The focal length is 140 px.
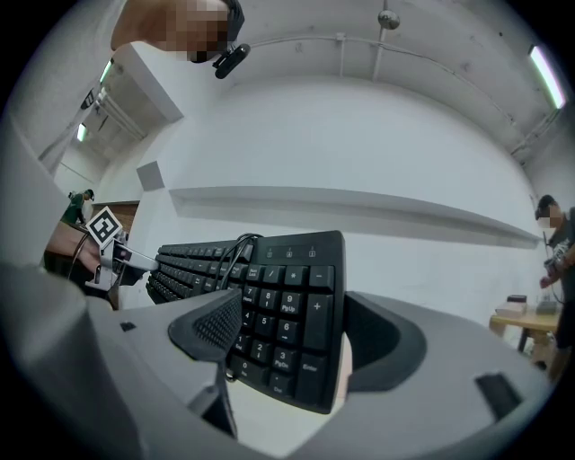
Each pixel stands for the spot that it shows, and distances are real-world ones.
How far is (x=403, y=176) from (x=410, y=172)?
64 mm

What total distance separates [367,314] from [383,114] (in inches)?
48.30

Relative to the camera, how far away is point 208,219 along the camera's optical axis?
82.4cm

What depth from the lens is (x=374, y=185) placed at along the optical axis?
21.25 inches

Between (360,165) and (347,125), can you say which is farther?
(347,125)

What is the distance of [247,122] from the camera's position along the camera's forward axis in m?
0.830

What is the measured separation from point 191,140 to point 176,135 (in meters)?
0.161

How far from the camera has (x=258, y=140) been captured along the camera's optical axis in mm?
737

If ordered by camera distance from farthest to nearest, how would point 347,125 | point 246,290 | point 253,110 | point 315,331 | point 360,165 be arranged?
point 253,110
point 347,125
point 360,165
point 246,290
point 315,331

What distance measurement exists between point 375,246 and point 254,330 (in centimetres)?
69.9

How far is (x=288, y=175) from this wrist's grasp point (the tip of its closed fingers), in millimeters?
591

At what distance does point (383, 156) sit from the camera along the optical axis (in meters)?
0.579

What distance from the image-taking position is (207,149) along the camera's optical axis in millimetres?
808

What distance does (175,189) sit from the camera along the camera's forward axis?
2.490ft

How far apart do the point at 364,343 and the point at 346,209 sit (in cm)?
70.2

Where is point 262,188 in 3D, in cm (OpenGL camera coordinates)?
(-13.2, 18.8, -64.6)

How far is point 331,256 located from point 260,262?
0.061 metres

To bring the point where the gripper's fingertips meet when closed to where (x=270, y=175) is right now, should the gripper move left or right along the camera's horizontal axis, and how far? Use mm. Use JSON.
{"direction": "left", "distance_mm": 84}

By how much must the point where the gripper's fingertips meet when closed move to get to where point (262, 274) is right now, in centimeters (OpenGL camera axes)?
(-1.5, 1.3, -0.2)

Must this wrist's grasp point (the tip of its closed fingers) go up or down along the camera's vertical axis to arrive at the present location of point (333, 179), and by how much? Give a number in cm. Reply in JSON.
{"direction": "up", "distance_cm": 26.6}

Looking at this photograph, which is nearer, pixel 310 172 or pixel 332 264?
pixel 332 264

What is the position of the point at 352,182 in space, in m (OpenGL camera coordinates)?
(0.281, 0.195, -0.558)

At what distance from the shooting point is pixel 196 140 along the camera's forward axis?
888mm

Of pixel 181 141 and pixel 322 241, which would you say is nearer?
pixel 322 241

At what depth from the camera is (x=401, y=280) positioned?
0.541m

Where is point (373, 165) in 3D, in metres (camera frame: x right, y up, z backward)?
(0.410, 0.297, -0.571)

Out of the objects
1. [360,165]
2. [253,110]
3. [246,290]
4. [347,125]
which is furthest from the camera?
[253,110]
